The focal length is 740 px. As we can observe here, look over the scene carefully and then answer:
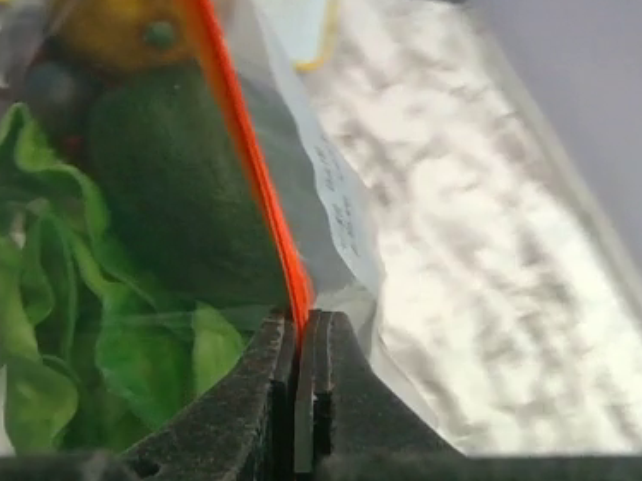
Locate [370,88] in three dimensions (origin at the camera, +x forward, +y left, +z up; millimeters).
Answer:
(716, -48, 147)

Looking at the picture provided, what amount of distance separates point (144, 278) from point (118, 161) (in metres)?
0.028

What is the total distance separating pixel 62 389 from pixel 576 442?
1.558 ft

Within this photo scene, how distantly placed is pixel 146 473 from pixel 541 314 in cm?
58.5

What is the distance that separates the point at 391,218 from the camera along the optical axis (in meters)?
0.618

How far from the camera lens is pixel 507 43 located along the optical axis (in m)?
0.871

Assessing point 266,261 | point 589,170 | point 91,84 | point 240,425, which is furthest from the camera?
point 589,170

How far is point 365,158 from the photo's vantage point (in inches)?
25.64

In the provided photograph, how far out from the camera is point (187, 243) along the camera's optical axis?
0.517 ft

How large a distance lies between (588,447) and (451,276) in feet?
0.545

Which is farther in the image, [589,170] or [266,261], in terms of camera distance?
[589,170]

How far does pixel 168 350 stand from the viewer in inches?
6.07

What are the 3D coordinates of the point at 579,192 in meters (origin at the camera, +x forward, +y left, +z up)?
(0.751, -0.265, 0.049)

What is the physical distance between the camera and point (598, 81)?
2.471ft

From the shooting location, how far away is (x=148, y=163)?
0.164 m

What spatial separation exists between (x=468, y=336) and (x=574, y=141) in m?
0.322

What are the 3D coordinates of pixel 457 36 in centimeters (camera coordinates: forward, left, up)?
(84.4, -15.7, 23.4)

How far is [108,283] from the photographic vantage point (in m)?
0.162

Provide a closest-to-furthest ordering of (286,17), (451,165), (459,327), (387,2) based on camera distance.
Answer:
(459,327) → (286,17) → (451,165) → (387,2)

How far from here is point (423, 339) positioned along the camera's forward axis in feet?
1.810

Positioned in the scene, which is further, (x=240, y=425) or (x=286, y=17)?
(x=286, y=17)

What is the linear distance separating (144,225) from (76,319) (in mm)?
25
